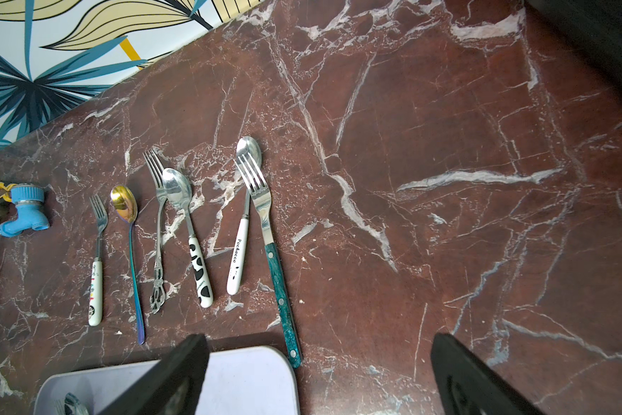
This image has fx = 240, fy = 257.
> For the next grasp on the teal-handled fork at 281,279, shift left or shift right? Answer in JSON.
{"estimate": "left"}
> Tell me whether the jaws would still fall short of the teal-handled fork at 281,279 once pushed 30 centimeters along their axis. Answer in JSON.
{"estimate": false}
